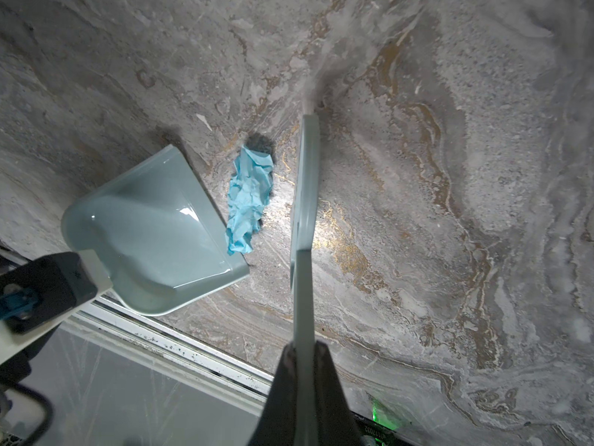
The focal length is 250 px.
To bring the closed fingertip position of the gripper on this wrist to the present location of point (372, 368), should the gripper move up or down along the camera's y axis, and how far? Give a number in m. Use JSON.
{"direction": "down", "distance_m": 0.111}

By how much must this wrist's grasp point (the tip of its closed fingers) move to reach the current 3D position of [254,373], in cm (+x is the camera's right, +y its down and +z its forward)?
(-5.6, 13.5, 23.6)

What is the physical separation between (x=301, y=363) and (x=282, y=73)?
17.0 cm

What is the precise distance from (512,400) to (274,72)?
402 mm

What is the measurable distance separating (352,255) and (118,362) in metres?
0.362

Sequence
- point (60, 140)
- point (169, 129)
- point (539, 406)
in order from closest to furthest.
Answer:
point (169, 129), point (60, 140), point (539, 406)

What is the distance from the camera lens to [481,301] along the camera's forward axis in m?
0.231

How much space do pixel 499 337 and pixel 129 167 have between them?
386 millimetres

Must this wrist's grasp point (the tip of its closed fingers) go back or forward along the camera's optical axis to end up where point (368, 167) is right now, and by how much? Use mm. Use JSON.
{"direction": "forward", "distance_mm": 99}

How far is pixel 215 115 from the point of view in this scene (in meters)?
0.196

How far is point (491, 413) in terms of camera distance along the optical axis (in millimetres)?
294

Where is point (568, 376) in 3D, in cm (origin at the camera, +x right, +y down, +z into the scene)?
(28.1, 14.8, 25.3)

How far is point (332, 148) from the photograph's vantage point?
193 millimetres

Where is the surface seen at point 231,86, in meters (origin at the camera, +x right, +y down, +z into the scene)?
(-0.048, -0.095, 0.185)

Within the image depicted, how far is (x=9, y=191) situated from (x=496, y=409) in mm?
579

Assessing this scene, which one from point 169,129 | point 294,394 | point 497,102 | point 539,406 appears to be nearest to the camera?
point 294,394

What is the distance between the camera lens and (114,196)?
22.9 centimetres

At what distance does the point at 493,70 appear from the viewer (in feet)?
0.508

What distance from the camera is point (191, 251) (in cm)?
25.8

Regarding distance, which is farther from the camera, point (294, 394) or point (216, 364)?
point (216, 364)

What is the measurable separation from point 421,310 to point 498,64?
0.652 ft

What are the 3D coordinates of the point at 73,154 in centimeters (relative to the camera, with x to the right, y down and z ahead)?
(-20.3, -5.9, 23.1)

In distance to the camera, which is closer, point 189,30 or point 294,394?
point 294,394

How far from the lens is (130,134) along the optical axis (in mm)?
214

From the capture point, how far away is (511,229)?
197 mm

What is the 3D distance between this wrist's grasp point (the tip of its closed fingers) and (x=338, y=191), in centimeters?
13.7

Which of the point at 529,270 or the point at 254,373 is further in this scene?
the point at 254,373
